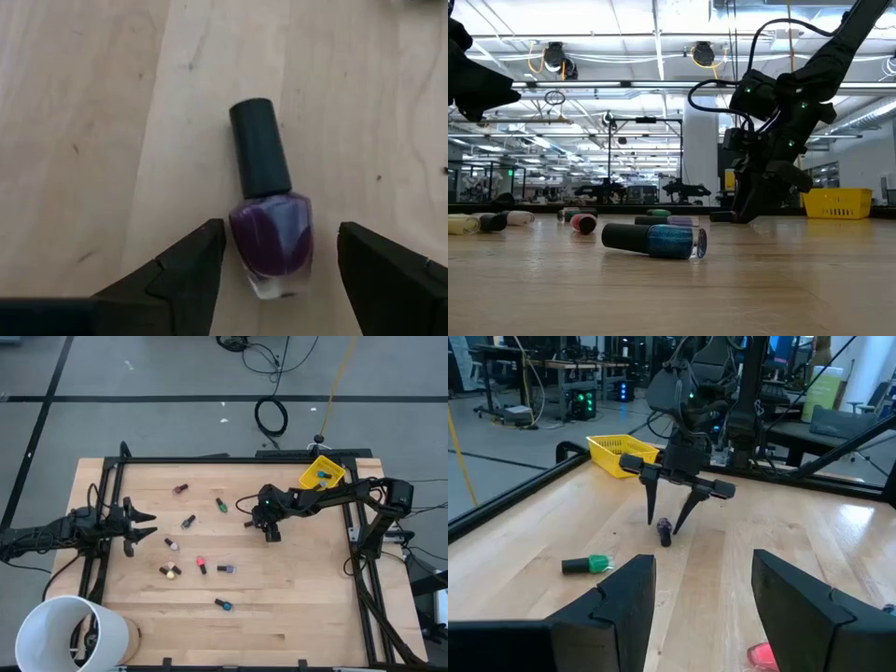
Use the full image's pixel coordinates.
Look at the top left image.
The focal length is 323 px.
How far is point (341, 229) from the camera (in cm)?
10.0
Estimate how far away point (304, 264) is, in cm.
9.5
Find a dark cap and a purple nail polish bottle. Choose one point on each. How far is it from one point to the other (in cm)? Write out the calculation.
Dark cap: at (258, 146), depth ≈ 10.0 cm
Purple nail polish bottle: at (271, 233), depth ≈ 9.2 cm
Gap across the image ≈ 2.6 cm
Depth gap = 10.0 - 9.2 = 0.8 cm
Straight-line distance = √(gap across the image² + depth gap²) = √(2.6² + 0.8²) = 2.7 cm
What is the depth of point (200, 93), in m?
0.11
